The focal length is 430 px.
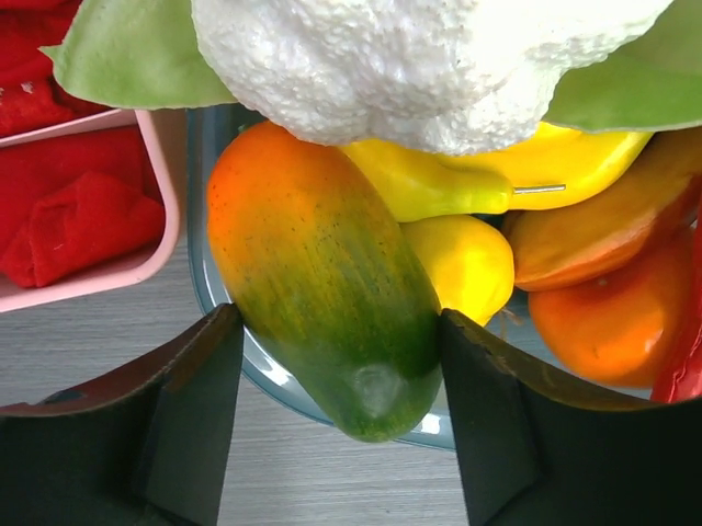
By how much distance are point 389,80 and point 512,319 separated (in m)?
0.195

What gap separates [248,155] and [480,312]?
113mm

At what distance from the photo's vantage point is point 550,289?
19.9 centimetres

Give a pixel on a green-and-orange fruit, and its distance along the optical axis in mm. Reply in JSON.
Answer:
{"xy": [318, 285], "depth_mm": 118}

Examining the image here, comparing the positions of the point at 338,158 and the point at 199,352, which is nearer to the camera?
the point at 199,352

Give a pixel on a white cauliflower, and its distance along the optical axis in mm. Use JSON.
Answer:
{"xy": [439, 66], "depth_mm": 80}

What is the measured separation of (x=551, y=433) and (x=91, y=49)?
0.388ft

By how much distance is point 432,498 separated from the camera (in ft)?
0.934

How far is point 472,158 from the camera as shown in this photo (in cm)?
16.4

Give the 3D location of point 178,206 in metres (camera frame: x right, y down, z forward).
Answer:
(-0.063, -0.021, 0.155)

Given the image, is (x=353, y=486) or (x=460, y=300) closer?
(x=460, y=300)

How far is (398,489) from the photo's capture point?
28.4 cm

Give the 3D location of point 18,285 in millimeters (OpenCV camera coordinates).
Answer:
(-135, 8, 172)

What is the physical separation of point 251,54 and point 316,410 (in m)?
0.138

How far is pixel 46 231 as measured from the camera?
156 millimetres

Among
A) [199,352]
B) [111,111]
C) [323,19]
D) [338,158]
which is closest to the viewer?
[323,19]

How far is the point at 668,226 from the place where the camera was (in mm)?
157

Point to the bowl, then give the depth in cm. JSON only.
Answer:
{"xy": [201, 252], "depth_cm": 16.2}

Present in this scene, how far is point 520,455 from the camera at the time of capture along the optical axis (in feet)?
0.258

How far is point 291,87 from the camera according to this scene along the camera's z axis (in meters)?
0.093
